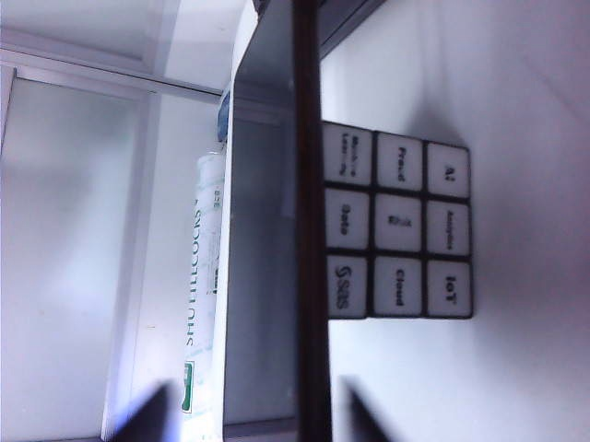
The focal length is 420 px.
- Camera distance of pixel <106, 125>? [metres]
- 0.672m from the camera.
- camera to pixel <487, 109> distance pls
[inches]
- Pixel <487, 109> sits about 5.5in away.
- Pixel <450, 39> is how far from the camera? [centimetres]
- That's 15.7cm.
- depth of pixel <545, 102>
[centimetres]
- That's 11.9cm.
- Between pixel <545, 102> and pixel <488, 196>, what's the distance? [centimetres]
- That's roughly 3.2cm.
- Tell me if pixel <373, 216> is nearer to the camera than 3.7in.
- no
